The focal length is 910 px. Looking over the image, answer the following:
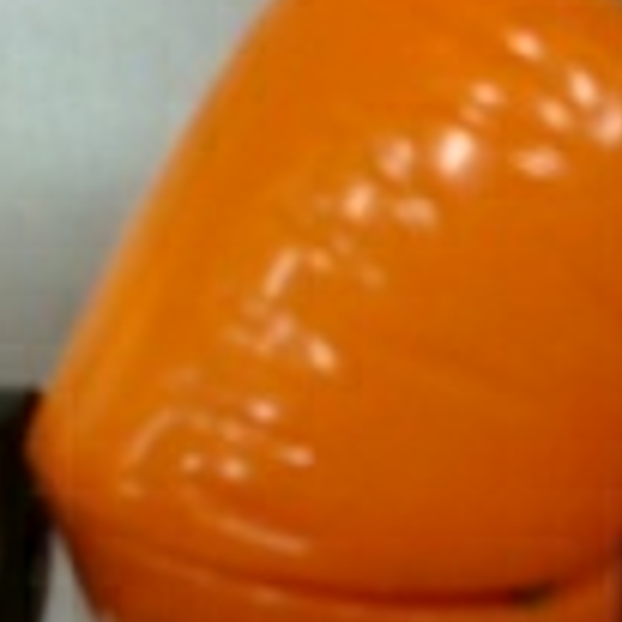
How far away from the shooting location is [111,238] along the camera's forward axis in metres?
0.087

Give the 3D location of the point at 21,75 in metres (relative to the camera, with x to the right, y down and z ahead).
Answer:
(-0.026, -0.021, 0.083)

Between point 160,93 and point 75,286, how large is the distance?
0.020 metres

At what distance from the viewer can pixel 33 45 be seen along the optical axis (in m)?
0.083

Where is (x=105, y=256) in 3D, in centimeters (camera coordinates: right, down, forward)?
(-1.9, -0.5, 8.7)

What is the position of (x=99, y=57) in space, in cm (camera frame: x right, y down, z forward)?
(-1.9, -2.3, 8.3)

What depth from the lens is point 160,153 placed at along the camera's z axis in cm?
8.5

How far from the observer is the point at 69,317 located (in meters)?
0.088

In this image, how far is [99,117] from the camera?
3.31 inches

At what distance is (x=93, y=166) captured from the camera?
0.085m

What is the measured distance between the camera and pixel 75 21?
0.083 metres

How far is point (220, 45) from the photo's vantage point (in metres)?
0.083

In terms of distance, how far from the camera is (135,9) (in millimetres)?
83
